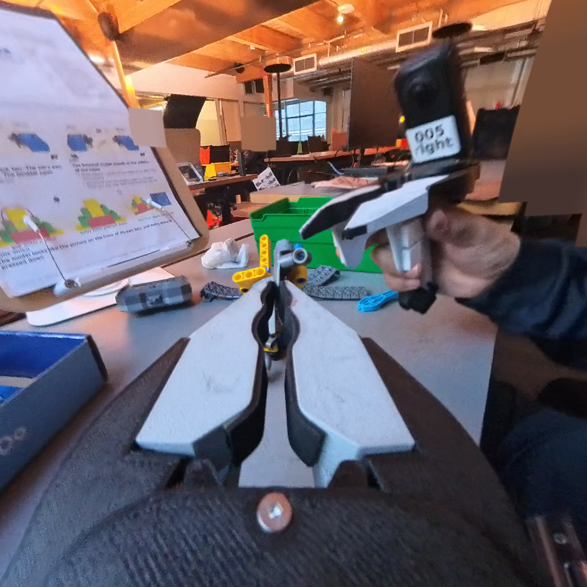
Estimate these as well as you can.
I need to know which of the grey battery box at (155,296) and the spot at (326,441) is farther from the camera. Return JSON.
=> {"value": "grey battery box at (155,296)"}
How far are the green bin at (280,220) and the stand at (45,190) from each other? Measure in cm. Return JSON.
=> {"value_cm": 33.6}
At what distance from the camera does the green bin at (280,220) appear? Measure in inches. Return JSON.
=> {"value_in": 20.8}
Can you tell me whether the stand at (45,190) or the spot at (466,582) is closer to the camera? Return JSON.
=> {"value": "spot at (466,582)"}
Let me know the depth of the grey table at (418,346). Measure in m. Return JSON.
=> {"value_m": 0.323}
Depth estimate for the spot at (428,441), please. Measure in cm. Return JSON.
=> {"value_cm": 6.5}
